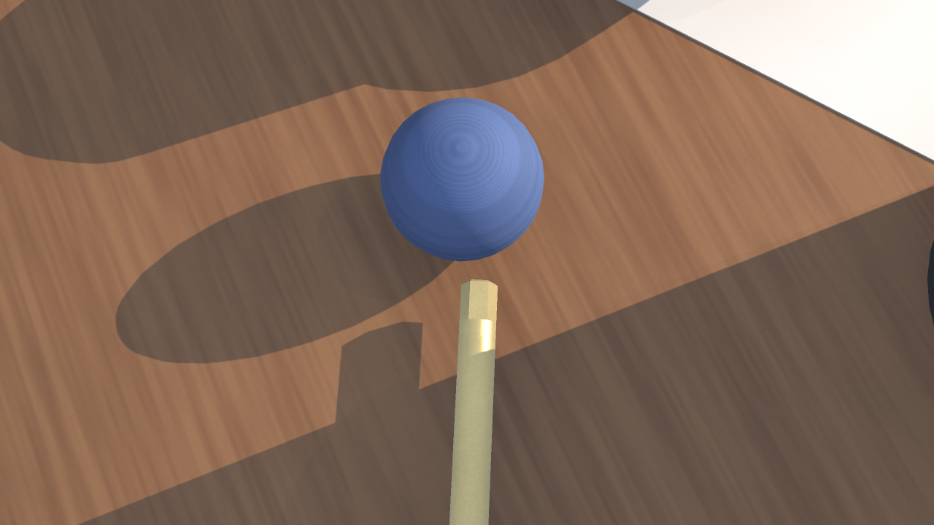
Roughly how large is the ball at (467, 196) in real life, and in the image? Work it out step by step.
True size ≈ 3.8 cm
Opposite edges: (439, 101), (486, 257)
Apparent size = sqrt((486 - 439)^2 + (257 - 101)^2) = 163 px
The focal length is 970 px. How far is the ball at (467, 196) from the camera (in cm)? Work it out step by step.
Depth = focal length * true size / apparent size = 970 * 3.8 / 163 = 22.6 cm
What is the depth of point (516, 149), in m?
0.224
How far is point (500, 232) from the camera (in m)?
0.226
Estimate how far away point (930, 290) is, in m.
0.247
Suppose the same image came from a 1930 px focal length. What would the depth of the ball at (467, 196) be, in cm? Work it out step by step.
Depth = focal length * true size / apparent size = 1930 * 3.8 / 163 = 45.0 cm
